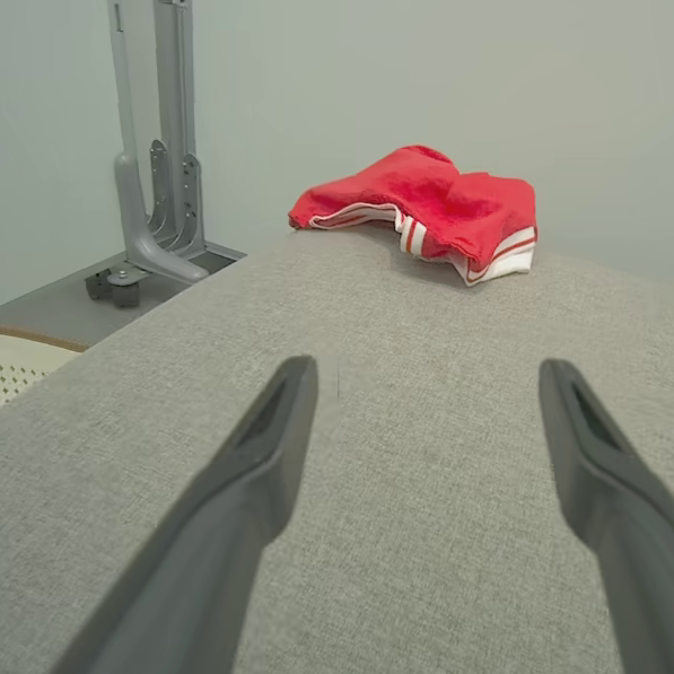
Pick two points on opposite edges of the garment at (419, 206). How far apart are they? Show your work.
Physical span ≈ 18.9 cm
Opposite edges: (339, 180), (534, 244)
Span in pixels = √((534 - 339)² + (244 - 180)²) = 205 px
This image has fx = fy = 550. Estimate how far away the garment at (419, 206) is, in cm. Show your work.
Depth = focal length × physical span / span in pixels = 550 × 18.9 / 205 = 50.7 cm
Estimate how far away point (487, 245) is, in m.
0.407
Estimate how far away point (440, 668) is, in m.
0.194
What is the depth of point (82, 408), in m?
0.275
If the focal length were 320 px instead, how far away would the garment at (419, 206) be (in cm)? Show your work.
Depth = focal length × physical span / span in pixels = 320 × 18.9 / 205 = 29.5 cm
